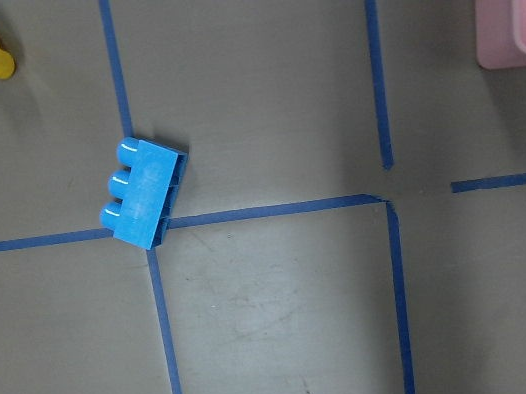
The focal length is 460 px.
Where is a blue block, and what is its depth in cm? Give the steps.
Location: (145, 187)
Edges: (126, 241), (155, 144)
Apparent size = √((155 - 126)² + (241 - 144)²) = 101 px
Real size ≈ 9.3 cm
Distance from the camera = focal length × real size / apparent size = 460 × 9.3 / 101 = 42.4 cm
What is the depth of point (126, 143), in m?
0.422
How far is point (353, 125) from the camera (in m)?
0.427
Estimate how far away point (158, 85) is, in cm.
43.5
